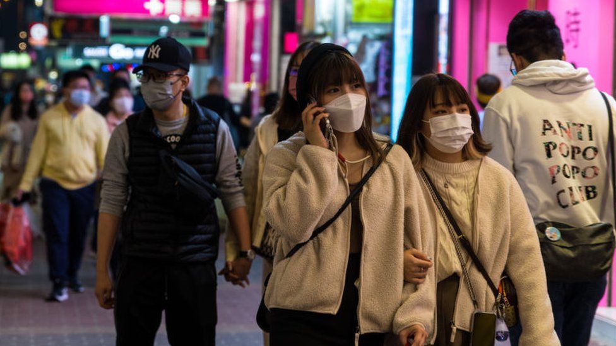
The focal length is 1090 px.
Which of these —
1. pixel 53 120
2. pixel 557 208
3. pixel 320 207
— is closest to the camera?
pixel 320 207

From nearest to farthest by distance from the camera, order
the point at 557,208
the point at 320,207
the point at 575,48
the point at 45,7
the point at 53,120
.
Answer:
1. the point at 320,207
2. the point at 557,208
3. the point at 575,48
4. the point at 53,120
5. the point at 45,7

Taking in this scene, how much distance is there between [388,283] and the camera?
3.95 meters

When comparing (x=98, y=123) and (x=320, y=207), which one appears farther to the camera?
(x=98, y=123)

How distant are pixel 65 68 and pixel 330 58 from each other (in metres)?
57.0

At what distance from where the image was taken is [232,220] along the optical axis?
5695 mm

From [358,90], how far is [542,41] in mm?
1582

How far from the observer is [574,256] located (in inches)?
197

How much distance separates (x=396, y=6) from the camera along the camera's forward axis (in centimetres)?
1193

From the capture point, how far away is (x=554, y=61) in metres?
5.20

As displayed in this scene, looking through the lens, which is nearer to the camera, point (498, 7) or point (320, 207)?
point (320, 207)

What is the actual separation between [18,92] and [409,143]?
33.6ft

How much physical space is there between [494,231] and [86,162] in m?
6.70

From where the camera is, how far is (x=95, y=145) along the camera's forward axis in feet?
34.5

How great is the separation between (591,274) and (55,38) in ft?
59.9

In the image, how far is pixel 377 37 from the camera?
43.5 feet

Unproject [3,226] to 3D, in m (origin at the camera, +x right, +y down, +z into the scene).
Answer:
(-2.89, 0.51, 10.38)

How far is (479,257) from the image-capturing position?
4250mm

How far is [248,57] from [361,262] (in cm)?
2538

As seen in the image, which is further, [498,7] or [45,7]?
[45,7]

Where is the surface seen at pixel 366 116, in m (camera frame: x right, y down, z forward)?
(0.22, -0.21, 4.15)

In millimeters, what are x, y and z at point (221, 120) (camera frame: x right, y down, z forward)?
(-453, -277, 5715)

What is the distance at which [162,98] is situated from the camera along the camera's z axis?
17.8 feet
